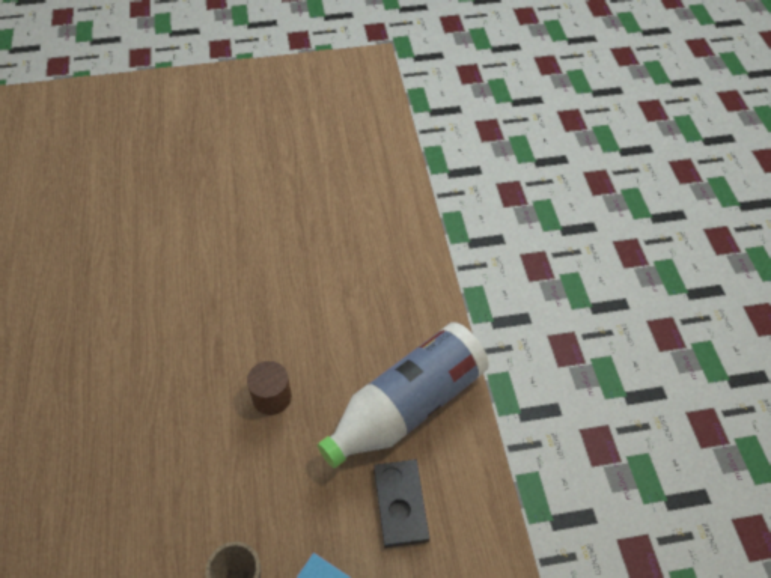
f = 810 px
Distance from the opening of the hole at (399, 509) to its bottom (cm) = 1
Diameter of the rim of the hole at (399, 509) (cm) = 2
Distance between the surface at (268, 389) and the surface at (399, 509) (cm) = 18
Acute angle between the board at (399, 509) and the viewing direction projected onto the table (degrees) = 8
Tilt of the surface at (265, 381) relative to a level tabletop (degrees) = 0
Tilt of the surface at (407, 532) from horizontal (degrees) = 1
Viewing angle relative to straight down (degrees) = 35
